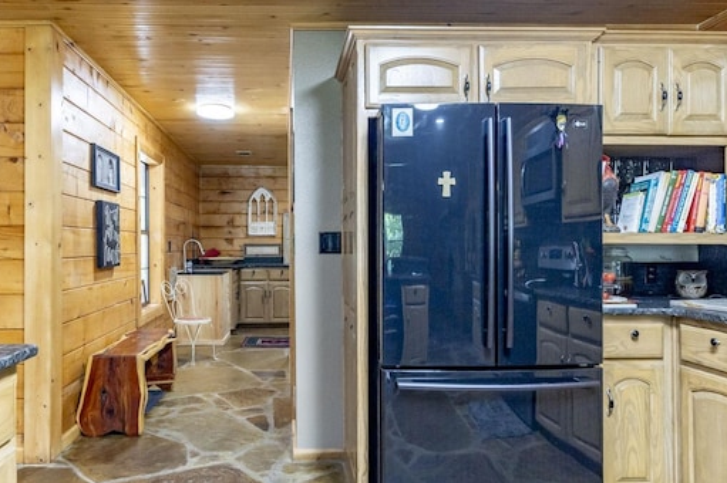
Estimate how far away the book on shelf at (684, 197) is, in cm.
248.6
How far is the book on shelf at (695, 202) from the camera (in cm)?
248.0
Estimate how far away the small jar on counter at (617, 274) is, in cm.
272.9
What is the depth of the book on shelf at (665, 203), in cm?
250.6
